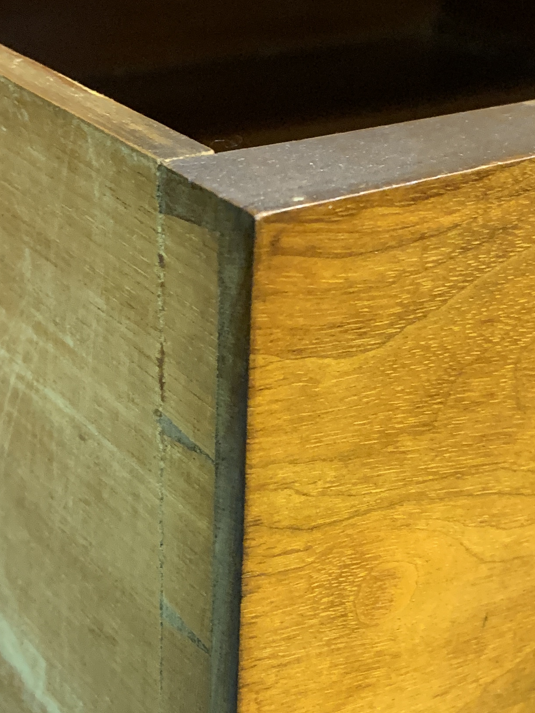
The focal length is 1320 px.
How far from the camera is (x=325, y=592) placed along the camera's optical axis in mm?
256

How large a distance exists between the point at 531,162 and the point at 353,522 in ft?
0.25

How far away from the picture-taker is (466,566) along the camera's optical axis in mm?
287

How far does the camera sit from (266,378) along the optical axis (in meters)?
0.23

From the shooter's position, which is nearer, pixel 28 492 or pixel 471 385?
pixel 471 385

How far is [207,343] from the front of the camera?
231 millimetres

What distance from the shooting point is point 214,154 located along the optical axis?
0.77 ft

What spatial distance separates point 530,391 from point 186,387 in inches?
3.1

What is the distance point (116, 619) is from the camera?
0.95ft

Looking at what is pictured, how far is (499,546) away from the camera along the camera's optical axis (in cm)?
29

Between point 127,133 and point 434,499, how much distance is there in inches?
3.7

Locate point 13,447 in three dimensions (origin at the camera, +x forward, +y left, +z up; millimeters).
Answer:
(311, 60, -22)

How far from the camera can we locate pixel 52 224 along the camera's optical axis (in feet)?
0.89

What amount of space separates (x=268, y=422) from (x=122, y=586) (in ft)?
0.24

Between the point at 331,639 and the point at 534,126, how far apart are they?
0.11 meters

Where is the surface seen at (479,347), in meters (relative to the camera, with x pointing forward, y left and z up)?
(0.26, -0.04, 0.00)

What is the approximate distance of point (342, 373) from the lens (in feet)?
0.78

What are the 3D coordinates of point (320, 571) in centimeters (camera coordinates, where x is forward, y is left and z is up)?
(25, -1, -4)

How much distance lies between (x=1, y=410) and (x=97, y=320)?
60 millimetres

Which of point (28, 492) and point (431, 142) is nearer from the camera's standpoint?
point (431, 142)
